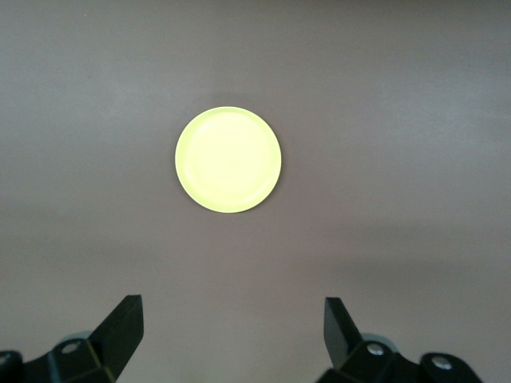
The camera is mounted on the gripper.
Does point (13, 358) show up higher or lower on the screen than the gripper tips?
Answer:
Lower.
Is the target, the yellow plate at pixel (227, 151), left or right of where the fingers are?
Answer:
Left.
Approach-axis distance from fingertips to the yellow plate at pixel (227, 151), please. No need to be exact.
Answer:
Roughly 0.39 meters.
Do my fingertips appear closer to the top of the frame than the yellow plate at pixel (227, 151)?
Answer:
No.
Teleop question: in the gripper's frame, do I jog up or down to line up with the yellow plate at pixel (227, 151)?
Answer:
Up.
